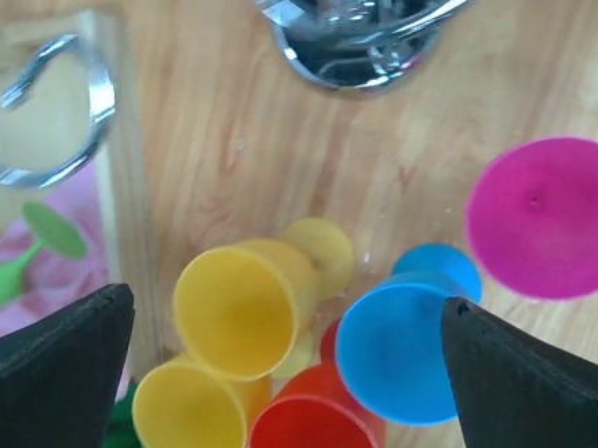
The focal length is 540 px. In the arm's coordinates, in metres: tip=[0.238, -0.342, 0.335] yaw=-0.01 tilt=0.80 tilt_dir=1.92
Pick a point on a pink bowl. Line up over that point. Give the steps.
Pink bowl: pixel (560, 211)
Where the gripper would land: (421, 210)
Gap right in the picture: about 0.097 m
Gap up in the picture: about 0.010 m
Picture right, in the arm's axes = (cos(yaw), sin(yaw)) = (cos(-0.01), sin(-0.01)) = (1.000, -0.010)
Picture up, in the arm's axes = (-sin(yaw), cos(yaw)) = (0.010, 1.000)
Move = gap right * picture right + gap up * picture up = 0.097 * (1.000, -0.010) + 0.010 * (0.010, 1.000) = (0.097, 0.009) m
Target = tip + move = (0.238, -0.342) + (0.097, 0.009) = (0.335, -0.333) m
Length of the move = sqrt(0.097^2 + 0.009^2) = 0.097 m
Lined up before moving (within 0.02 m)? 0.097 >= 0.02, so no
